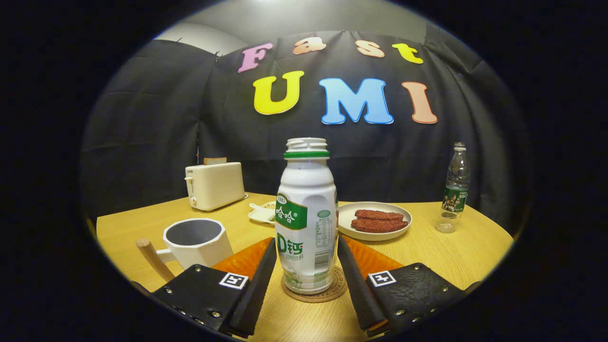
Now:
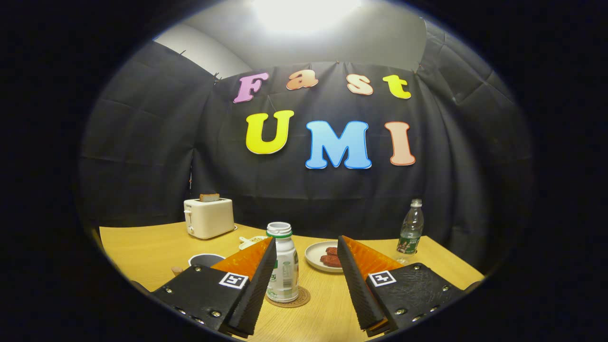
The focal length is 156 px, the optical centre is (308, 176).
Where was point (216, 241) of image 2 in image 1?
[222, 211]
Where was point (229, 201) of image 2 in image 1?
[237, 164]
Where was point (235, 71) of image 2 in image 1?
[236, 47]
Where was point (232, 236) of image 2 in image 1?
[242, 205]
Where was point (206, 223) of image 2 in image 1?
[211, 190]
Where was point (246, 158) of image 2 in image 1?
[256, 121]
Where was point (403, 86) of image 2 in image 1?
[414, 53]
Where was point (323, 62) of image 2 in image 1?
[329, 31]
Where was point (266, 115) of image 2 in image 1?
[274, 77]
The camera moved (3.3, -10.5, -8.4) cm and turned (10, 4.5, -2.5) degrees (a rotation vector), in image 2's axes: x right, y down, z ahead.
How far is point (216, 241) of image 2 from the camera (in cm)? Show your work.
Same point in image 1: (222, 211)
Lens distortion: too large to triangulate
Depth ≈ 51.8 cm
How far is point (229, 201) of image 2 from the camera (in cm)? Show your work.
Same point in image 1: (237, 164)
Lens distortion: too large to triangulate
Depth ≈ 69.0 cm
